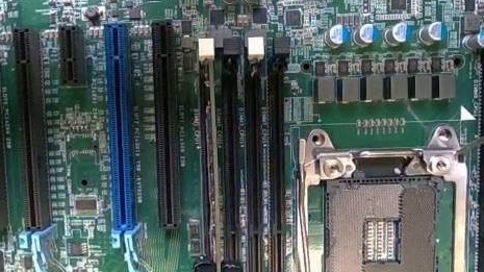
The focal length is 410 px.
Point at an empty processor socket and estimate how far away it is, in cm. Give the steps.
Position in the image: (385, 235)
Endpoints: (327, 238), (434, 240)
Apparent span = sqrt((434 - 327)^2 + (240 - 238)^2) = 107 px
True span ≈ 4.8 cm
Depth = focal length * true span / apparent span = 410 * 4.8 / 107 = 18.4 cm
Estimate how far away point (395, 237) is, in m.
0.185
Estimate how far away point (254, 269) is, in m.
0.187
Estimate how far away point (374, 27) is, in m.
0.171
